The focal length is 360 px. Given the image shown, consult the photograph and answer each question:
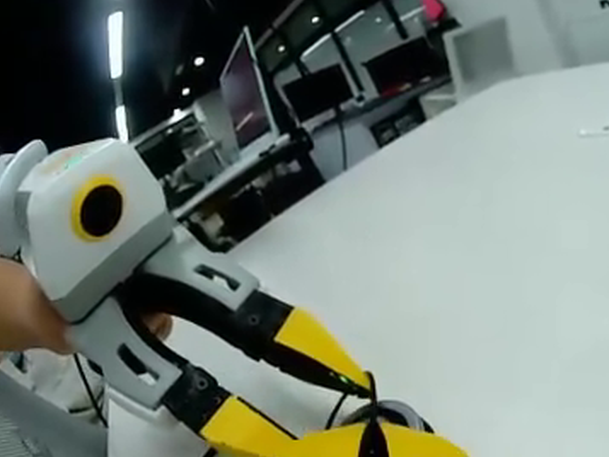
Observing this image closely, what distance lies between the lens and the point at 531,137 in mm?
386

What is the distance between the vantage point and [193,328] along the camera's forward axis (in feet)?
1.248

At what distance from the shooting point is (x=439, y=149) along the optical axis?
52.2 cm

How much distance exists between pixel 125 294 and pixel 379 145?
1939mm

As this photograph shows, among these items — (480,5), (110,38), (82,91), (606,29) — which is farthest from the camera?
(82,91)

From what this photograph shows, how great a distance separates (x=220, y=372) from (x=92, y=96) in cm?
399.1

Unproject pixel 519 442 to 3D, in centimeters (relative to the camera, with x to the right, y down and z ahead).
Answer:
(8.0, 8.4, 10.3)

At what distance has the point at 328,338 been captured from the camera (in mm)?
150

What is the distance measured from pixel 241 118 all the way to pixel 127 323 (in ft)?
2.424

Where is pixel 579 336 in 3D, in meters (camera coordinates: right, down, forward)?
(0.126, 0.050, 0.127)

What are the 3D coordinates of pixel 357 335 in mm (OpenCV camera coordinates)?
(33, 70, 226)

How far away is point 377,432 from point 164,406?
85 mm

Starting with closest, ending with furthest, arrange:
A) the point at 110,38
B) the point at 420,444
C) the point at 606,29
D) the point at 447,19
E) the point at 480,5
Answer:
the point at 420,444, the point at 606,29, the point at 480,5, the point at 447,19, the point at 110,38

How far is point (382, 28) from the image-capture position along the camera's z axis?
3097mm

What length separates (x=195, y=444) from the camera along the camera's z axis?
203mm

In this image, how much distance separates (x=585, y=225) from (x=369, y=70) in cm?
320.8

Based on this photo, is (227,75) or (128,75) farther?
(128,75)

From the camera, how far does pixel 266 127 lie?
667mm

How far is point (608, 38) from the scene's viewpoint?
2.158 ft

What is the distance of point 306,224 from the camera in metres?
0.504

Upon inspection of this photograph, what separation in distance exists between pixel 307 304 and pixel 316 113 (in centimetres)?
228.8

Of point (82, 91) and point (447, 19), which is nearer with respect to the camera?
point (447, 19)

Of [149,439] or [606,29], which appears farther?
[606,29]
